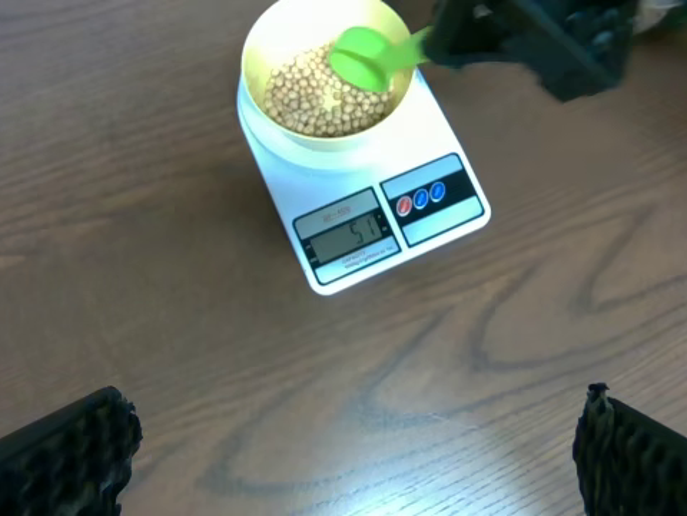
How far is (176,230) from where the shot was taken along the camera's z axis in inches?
14.74

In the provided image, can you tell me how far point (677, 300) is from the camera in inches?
13.87

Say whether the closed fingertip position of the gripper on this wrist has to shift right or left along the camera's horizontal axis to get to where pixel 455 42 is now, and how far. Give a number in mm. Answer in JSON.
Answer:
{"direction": "right", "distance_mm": 54}

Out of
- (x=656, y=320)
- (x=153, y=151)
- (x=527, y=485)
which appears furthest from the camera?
(x=153, y=151)

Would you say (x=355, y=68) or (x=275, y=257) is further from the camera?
(x=275, y=257)

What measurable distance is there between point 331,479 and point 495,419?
0.126 metres

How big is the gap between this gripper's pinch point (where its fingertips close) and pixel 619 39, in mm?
155

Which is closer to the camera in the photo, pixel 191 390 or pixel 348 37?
pixel 348 37

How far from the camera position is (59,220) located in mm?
378

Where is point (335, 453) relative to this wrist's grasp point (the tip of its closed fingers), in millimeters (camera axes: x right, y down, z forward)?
(-8, 106, 236)

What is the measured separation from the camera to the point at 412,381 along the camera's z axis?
0.342 metres

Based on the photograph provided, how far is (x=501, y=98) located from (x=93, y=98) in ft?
1.153

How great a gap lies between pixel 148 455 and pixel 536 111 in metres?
0.410

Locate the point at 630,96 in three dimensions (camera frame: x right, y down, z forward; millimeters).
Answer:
(252, -142, 396)

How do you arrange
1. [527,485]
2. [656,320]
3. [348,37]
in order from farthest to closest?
[656,320], [527,485], [348,37]

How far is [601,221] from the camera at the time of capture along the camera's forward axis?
0.369 m

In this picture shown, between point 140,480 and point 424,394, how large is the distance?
0.210 m

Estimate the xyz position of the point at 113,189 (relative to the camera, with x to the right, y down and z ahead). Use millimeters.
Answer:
(-186, -55, 384)

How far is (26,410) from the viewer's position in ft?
1.127

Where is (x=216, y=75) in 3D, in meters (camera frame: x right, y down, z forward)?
(-0.110, -0.159, 0.408)

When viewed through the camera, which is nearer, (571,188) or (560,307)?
(560,307)

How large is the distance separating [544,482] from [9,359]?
1.320 ft

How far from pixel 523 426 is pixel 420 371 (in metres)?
0.084

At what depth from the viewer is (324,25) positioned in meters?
0.349

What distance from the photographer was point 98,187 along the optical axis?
38.5 centimetres

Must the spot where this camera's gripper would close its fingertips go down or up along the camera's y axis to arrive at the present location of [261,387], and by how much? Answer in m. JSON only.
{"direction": "down", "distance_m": 0.061}

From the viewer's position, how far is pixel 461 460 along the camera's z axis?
328mm
